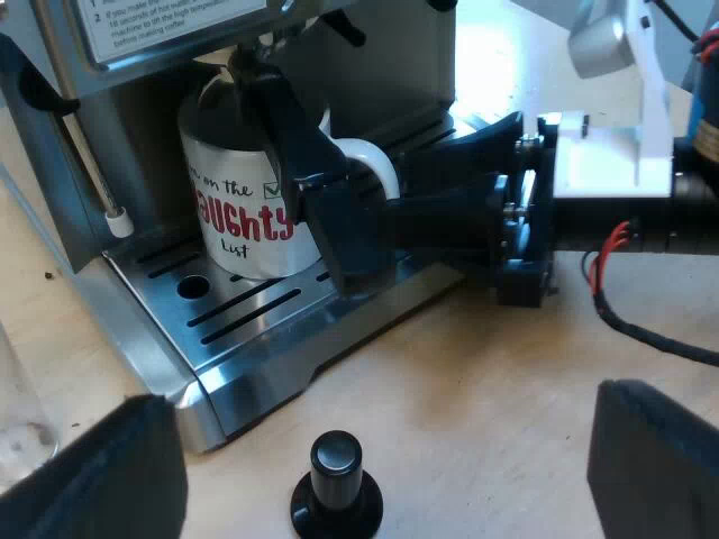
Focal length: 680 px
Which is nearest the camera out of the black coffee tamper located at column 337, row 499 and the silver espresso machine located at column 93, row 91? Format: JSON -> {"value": "silver espresso machine"}
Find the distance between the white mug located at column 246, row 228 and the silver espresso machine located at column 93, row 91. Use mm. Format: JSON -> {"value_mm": 147}
